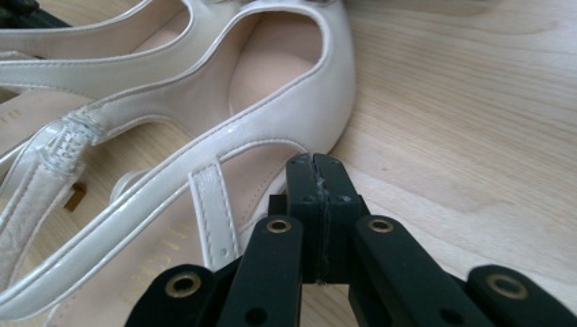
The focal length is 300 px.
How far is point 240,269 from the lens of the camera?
2.28 inches

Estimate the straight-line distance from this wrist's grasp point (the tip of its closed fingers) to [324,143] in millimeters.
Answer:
31

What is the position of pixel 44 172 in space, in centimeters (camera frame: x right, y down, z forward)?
(-12.0, 0.5, 14.4)

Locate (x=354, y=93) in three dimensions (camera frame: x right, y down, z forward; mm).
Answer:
(36, -37, 159)

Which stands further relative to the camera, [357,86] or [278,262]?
[357,86]

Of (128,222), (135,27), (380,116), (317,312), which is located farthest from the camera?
(135,27)

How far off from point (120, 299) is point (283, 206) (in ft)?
0.417

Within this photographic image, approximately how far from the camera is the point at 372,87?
16.2 cm

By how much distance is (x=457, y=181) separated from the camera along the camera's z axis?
0.427 ft

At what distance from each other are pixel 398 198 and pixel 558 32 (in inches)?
4.49

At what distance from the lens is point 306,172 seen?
95 millimetres

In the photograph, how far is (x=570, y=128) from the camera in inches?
4.93

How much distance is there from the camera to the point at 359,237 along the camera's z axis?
0.070m

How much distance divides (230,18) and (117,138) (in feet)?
0.375

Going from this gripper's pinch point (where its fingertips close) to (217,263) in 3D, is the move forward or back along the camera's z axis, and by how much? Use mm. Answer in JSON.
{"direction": "back", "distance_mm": 21}

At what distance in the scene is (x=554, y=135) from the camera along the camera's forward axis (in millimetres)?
126

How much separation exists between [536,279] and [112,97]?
17.9cm

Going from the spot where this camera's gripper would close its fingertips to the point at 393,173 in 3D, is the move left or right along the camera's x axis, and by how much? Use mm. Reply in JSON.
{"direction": "right", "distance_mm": 42}

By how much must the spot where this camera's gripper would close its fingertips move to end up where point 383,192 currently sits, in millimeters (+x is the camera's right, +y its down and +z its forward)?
(36, 7, 26)

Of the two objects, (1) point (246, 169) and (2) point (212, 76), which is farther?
(2) point (212, 76)

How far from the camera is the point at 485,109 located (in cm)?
13.9

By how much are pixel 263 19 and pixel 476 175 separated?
15.7 centimetres

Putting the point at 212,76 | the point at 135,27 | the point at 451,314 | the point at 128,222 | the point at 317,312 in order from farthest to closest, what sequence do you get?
1. the point at 135,27
2. the point at 212,76
3. the point at 317,312
4. the point at 128,222
5. the point at 451,314

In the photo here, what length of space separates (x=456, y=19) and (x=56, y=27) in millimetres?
247

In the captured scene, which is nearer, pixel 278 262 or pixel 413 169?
pixel 278 262

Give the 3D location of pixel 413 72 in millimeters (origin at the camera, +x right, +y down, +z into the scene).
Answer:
(67, -48, 158)

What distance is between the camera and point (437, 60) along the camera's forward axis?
0.157 metres
